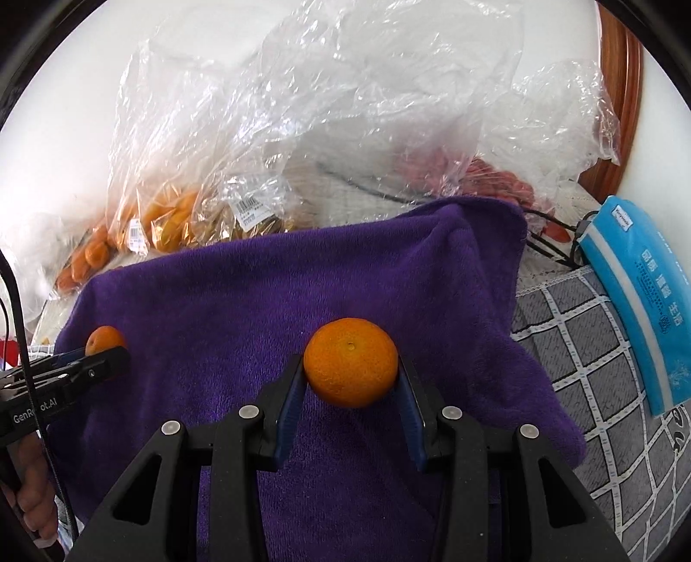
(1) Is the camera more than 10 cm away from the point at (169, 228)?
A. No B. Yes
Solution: B.
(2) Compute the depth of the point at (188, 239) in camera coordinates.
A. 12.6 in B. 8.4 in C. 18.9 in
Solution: B.
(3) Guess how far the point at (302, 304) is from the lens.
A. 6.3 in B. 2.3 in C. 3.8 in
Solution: A.
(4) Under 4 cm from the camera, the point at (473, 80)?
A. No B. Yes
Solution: A.
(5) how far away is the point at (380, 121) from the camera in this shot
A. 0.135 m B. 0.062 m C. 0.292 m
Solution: A.
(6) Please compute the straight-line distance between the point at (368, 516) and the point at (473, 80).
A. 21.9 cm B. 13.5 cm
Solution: A.
